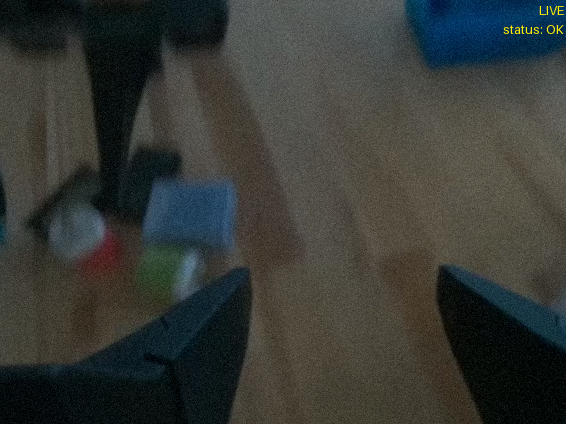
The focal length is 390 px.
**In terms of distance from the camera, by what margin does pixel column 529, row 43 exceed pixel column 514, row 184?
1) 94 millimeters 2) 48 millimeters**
2) 48 millimeters

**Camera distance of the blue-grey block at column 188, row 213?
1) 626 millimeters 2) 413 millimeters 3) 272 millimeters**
3) 272 millimeters

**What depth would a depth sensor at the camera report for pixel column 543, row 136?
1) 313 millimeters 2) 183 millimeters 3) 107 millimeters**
1) 313 millimeters

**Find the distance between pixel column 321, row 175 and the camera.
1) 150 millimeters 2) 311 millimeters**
2) 311 millimeters

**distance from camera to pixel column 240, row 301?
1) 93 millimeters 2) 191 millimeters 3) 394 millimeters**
1) 93 millimeters

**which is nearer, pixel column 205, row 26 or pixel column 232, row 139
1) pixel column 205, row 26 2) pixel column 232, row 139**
1) pixel column 205, row 26

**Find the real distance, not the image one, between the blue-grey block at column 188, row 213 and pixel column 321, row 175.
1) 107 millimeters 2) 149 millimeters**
1) 107 millimeters

